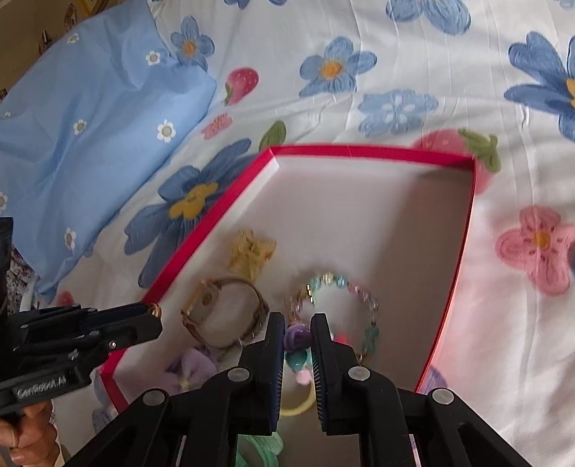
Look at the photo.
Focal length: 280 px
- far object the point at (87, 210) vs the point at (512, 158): point at (87, 210)
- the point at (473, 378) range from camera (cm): 10
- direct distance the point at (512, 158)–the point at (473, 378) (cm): 20
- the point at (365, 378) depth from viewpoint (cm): 7
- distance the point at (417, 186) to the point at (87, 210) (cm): 57
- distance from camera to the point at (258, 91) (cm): 51
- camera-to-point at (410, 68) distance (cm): 33
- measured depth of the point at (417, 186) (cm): 19
